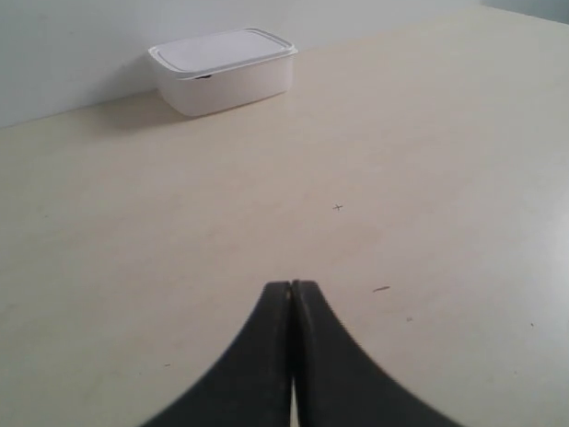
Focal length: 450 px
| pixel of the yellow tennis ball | Yellow tennis ball not found |
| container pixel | (225, 71) |
